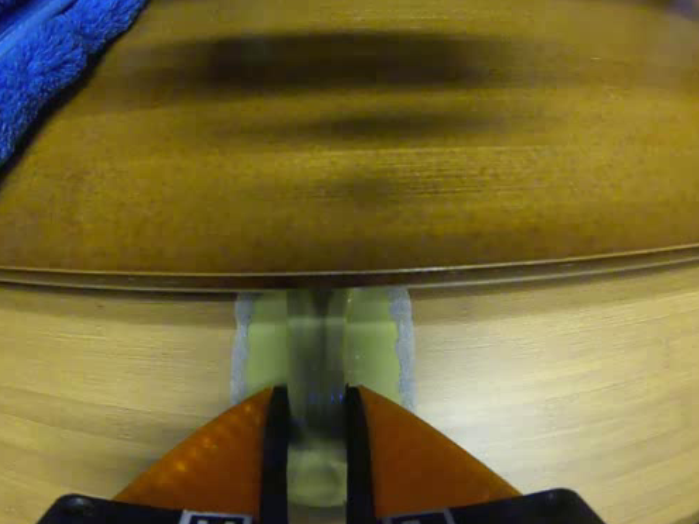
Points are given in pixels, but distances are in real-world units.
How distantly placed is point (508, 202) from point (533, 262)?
1.6cm

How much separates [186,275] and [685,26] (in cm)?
20.2

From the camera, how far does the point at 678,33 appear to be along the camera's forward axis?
0.120 m

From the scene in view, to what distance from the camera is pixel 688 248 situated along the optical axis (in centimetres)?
8.7

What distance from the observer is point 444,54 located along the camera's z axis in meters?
0.112

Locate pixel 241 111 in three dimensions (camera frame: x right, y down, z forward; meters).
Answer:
(-0.026, -0.041, 0.104)

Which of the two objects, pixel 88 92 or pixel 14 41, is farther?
pixel 88 92

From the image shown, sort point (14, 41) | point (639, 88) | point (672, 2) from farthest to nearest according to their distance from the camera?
point (672, 2) > point (639, 88) > point (14, 41)

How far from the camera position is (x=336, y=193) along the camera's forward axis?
94mm

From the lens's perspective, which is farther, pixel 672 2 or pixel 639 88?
pixel 672 2

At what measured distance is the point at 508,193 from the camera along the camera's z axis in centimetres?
9.3

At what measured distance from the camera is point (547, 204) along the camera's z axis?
0.300ft

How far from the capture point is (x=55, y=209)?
0.305ft

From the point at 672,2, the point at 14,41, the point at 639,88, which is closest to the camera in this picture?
the point at 14,41

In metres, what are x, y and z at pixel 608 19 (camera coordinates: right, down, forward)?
(0.094, -0.093, 0.121)

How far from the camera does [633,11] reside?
12.4cm

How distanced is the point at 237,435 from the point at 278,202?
58 millimetres

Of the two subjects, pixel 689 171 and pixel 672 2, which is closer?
pixel 689 171

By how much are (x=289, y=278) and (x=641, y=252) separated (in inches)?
2.98

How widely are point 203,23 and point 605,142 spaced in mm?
124

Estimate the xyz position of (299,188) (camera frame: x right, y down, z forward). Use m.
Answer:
(-0.010, -0.018, 0.095)

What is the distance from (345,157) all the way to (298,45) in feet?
0.155

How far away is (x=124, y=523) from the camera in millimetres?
57
